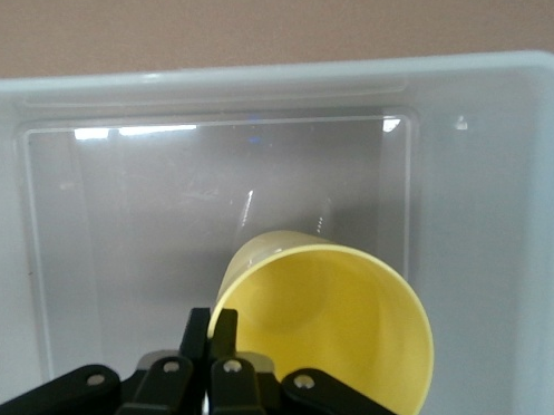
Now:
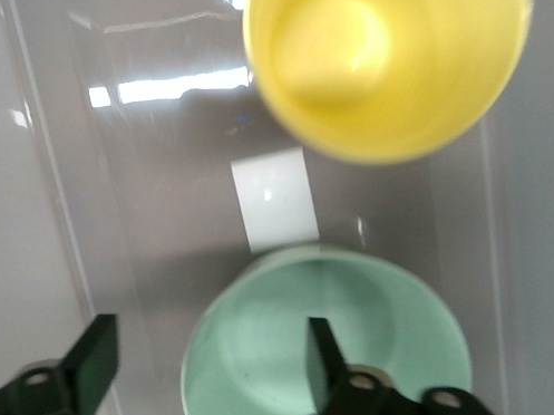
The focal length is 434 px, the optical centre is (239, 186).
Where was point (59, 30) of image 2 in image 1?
[65, 211]
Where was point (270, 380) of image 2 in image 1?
out of view
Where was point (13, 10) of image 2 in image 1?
[31, 190]
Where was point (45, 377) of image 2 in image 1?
on the gripper
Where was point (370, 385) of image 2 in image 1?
on the gripper
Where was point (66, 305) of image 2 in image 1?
out of view
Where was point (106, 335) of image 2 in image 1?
on the gripper
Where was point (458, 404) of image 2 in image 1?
on the gripper
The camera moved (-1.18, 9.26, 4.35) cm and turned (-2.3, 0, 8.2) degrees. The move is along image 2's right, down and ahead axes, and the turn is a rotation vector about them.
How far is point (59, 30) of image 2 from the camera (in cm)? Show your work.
Same point in image 1: (65, 211)
Lens distortion: small
With the camera's turn undone = (65, 211) rotated by (2.3, 0, -8.2) degrees = (70, 218)
Shift in y = 218 − 30 = 188 px
Pixels from centre = 218 − 186 = 32 px
Depth = (focal length × move down − pixels from centre × move ahead) ÷ shift = (434 × 9.26 − 32 × 4.35) ÷ 188 = (4018.84 − 139.2) ÷ 188 = 3879.64 ÷ 188 = 20.6 cm
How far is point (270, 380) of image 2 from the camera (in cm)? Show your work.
Same point in image 1: out of view, so can't triangulate
Depth ≈ 23.3 cm
